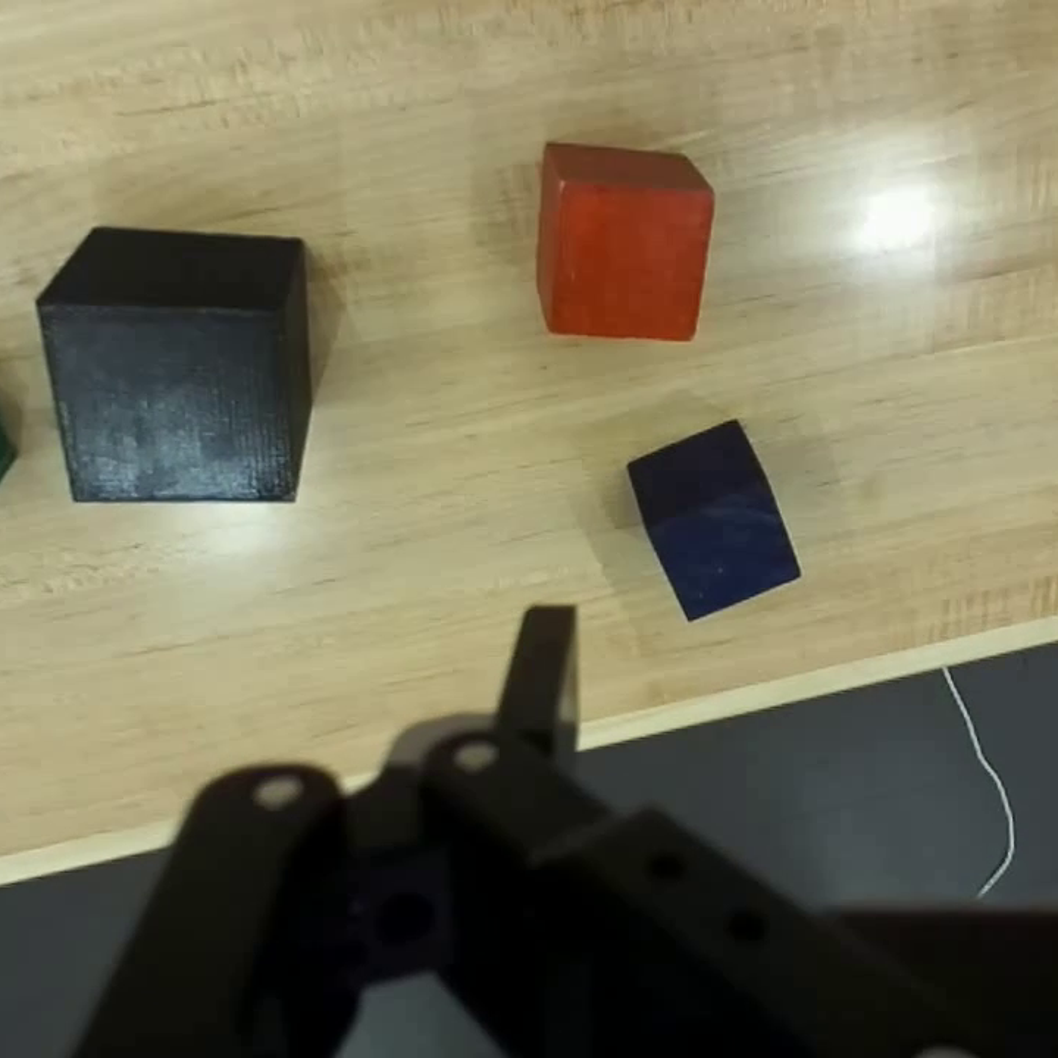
Prompt: Please report the distance between the lens and the larger black cube seen at [178, 384]. Report lengths in millimeters.
Response: 316 millimeters

Prompt: How far from the dark blue cube seen at [714, 520] is the red cube seen at [628, 243]? Report lengths in millimeters.
Response: 116 millimeters

Prompt: the dark blue cube seen at [714, 520], width
Report lengths in millimeters.
Response: 50 millimeters

